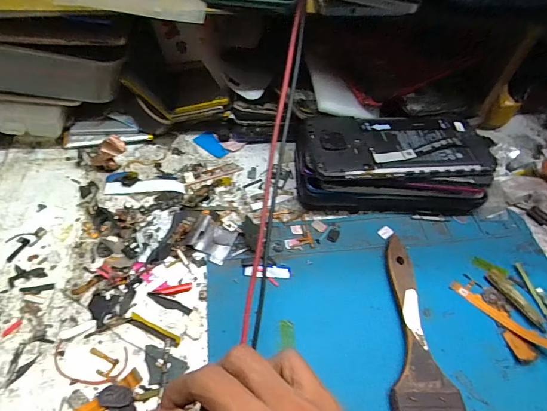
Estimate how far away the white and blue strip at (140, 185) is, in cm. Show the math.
Edges: (104, 186), (184, 185)
Actual size ~ 7.5 cm
Size in pixels = sqrt((184 - 104)**2 + (186 - 185)**2) = 80 px
Focal length ~ 350 px
Depth = focal length * actual size / size in pixels = 350 * 7.5 / 80 = 32.8 cm
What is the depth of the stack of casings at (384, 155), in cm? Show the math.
Edges: (296, 140), (496, 162)
Actual size ~ 18.5 cm
Size in pixels = sqrt((496 - 296)**2 + (162 - 140)**2) = 201 px
Depth = focal length * actual size / size in pixels = 350 * 18.5 / 201 = 32.2 cm
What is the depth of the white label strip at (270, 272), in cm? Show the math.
Edges: (243, 270), (290, 273)
Actual size ~ 3.7 cm
Size in pixels = sqrt((290 - 243)**2 + (273 - 270)**2) = 47 px
Depth = focal length * actual size / size in pixels = 350 * 3.7 / 47 = 27.6 cm
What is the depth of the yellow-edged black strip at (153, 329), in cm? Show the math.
Edges: (129, 316), (180, 343)
Actual size ~ 4.1 cm
Size in pixels = sqrt((180 - 129)**2 + (343 - 316)**2) = 58 px
Depth = focal length * actual size / size in pixels = 350 * 4.1 / 58 = 24.7 cm
